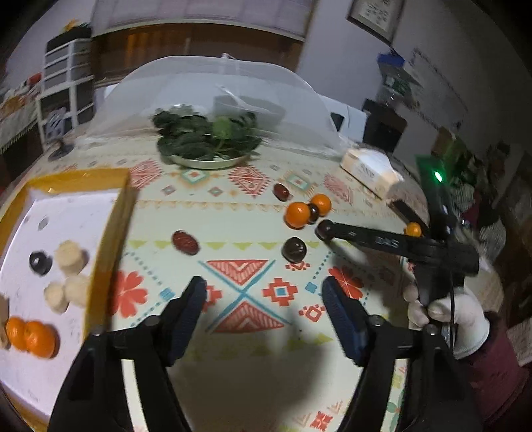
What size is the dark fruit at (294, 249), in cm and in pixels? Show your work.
Physical size ~ 2.7 cm
Endpoints: (284, 242), (304, 257)
Size in pixels = sqrt((304 - 284)**2 + (257 - 242)**2) = 25 px
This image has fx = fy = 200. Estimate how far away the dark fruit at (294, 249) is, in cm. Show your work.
Distance = focal length * physical size / size in pixels = 200 * 2.7 / 25 = 21.6 cm
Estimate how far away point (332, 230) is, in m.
0.246
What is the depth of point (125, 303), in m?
0.149
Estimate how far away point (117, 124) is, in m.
0.349
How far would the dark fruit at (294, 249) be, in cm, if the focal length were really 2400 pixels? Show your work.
Distance = focal length * physical size / size in pixels = 2400 * 2.7 / 25 = 259.2 cm
